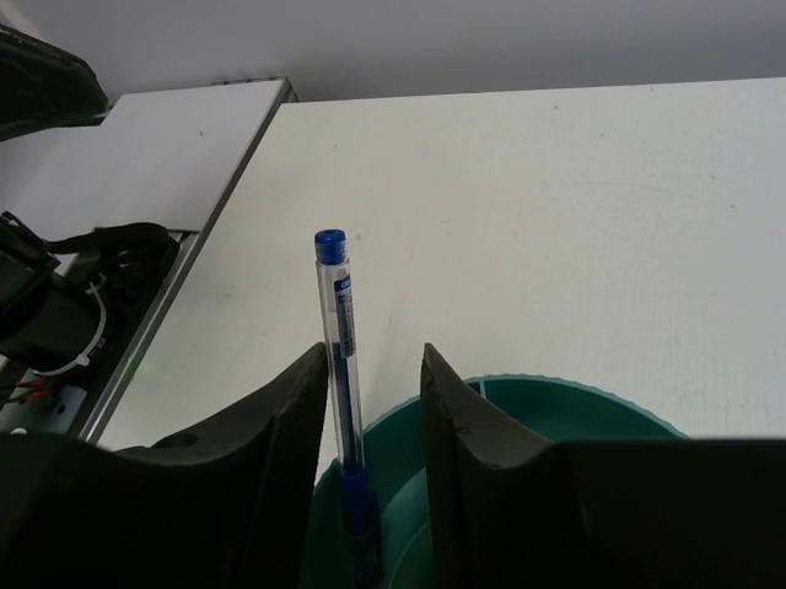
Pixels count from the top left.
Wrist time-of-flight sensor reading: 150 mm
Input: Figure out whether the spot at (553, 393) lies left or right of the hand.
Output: Right
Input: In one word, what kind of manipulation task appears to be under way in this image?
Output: Placing
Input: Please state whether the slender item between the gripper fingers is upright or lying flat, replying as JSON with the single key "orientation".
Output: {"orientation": "upright"}
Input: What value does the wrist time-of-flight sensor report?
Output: The wrist time-of-flight sensor reports 150 mm.
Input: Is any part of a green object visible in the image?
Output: Yes, part of a green object is visible.
